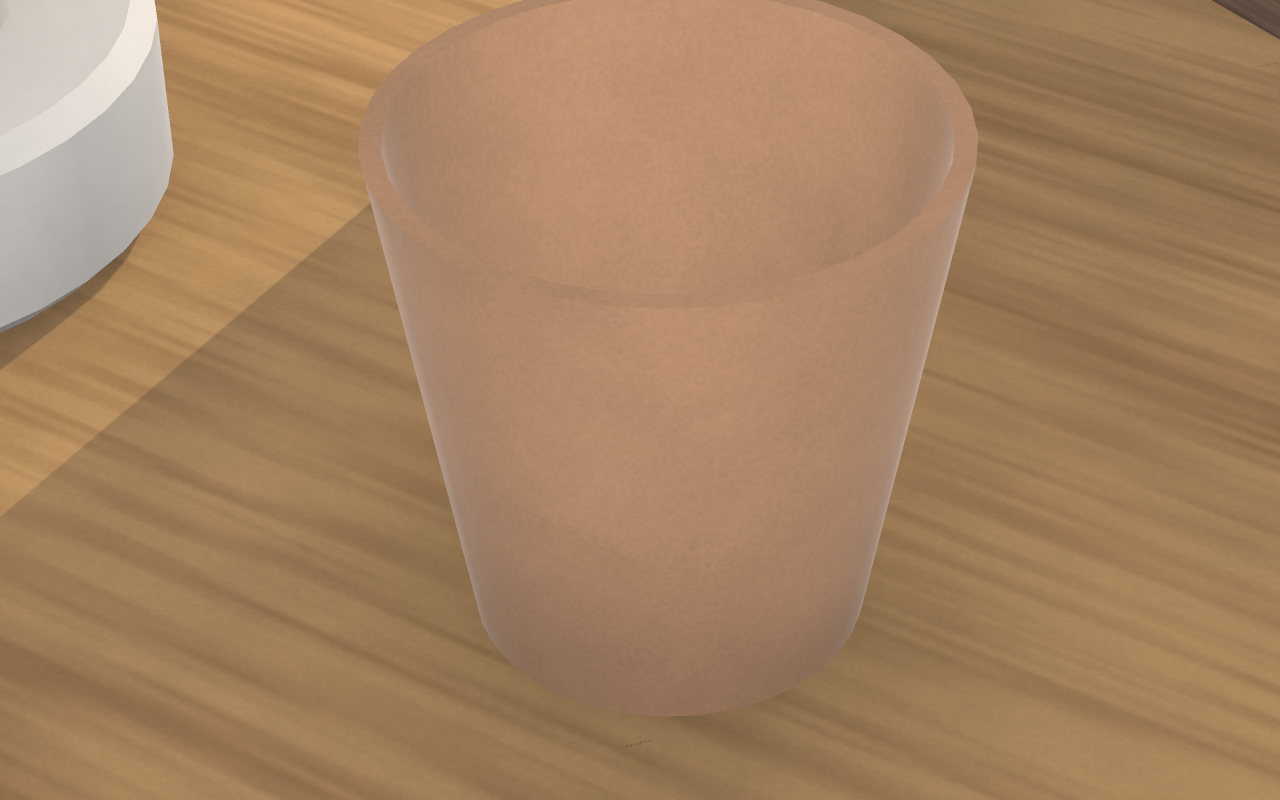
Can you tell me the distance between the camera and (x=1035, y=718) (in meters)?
0.408

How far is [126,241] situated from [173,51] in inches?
2.81

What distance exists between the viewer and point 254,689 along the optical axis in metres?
0.414

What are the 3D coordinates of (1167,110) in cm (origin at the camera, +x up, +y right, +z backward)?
(5.2, 9.5, -53.5)

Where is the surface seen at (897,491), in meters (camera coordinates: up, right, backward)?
(-0.014, 0.039, -0.448)

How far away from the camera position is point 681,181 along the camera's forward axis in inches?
16.84

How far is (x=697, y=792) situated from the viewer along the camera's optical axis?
1.302 feet

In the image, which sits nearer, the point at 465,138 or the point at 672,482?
the point at 672,482

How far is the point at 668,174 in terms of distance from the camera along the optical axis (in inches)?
16.82

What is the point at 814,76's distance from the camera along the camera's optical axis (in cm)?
41.3

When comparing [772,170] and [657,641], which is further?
[772,170]

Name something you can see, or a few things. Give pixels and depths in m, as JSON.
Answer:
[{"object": "cup", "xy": [668, 421], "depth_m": 0.367}]

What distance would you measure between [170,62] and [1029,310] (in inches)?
6.74

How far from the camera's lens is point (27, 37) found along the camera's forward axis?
1.605 feet

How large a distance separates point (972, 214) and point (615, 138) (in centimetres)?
10.4

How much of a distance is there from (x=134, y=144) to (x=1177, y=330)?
0.173 metres

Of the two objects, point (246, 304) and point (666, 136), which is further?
point (246, 304)

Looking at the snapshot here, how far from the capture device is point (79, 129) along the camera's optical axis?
0.473 metres
